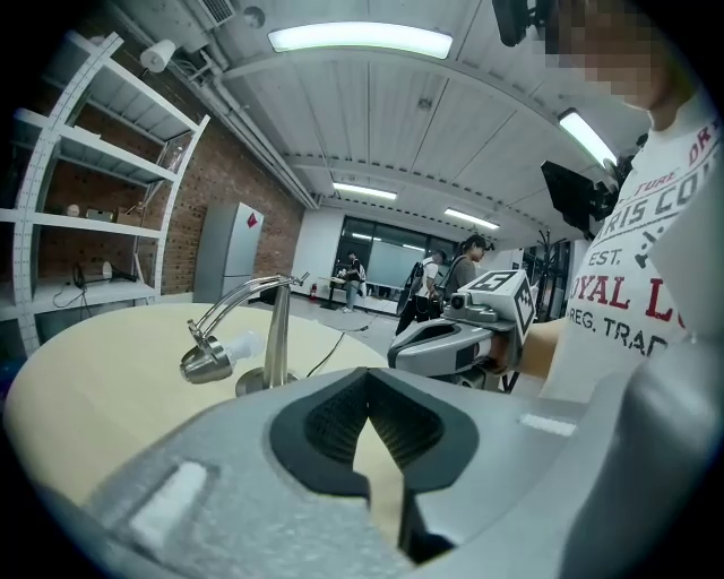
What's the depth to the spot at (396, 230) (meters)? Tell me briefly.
About 4.10 meters from the camera.
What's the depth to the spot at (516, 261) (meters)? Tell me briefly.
About 3.94 meters from the camera.
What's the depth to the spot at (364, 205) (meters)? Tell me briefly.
About 3.92 meters from the camera.
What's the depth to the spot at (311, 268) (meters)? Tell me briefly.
About 4.06 meters from the camera.
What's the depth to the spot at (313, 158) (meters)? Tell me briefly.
About 2.31 meters from the camera.
